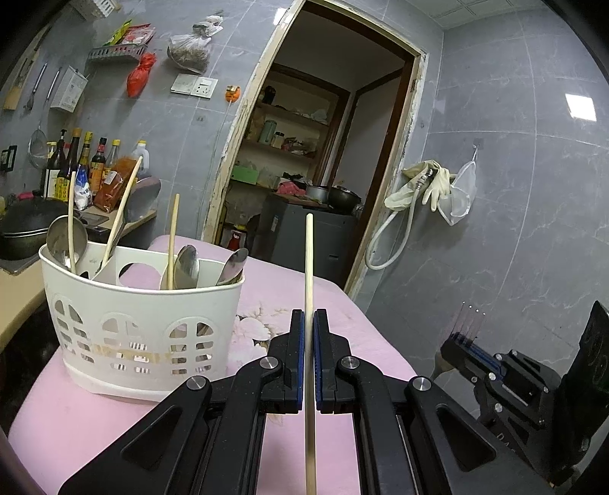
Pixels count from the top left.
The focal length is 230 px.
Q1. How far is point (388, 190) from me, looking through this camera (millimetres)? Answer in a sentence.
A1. The estimated depth of point (388, 190) from the camera is 1016 mm.

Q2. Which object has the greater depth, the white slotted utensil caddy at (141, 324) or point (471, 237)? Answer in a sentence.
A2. Comparing how far the white slotted utensil caddy at (141, 324) and point (471, 237) are from the camera, the farther is point (471, 237).

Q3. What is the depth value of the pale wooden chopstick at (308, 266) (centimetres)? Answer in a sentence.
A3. In this image, the depth of the pale wooden chopstick at (308, 266) is roughly 14.6 cm.

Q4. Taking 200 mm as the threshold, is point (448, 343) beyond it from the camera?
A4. no

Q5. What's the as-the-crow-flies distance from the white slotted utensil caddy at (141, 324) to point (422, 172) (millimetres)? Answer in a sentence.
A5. The distance of the white slotted utensil caddy at (141, 324) from point (422, 172) is about 1034 mm.

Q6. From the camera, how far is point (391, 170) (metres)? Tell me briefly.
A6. Point (391, 170) has a depth from the camera of 1.010 m.

